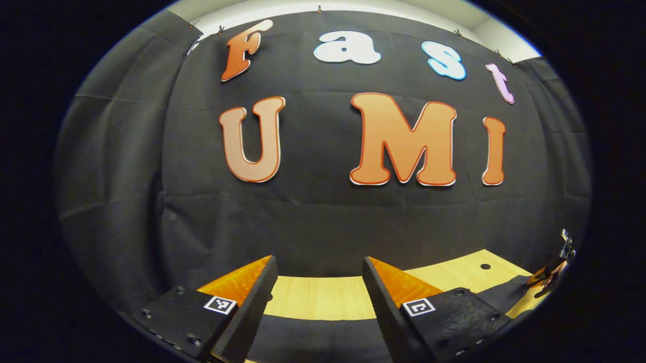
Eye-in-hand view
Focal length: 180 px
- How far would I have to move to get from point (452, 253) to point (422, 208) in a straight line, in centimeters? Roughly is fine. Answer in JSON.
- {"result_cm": 33}
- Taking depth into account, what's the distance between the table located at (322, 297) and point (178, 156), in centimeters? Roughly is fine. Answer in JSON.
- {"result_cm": 78}
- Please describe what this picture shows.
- A fisheye view shows two gripper fingers in front of a light wooden surface, with large decorative letters reading "Fast UMI" on a black fabric backdrop.
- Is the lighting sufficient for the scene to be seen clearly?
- Yes, the scene is lit well enough to be seen clearly.
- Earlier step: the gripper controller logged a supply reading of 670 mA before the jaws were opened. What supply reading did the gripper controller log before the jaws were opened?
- The logged supply reading was 670 mA.
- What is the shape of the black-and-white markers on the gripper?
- The markers are square.
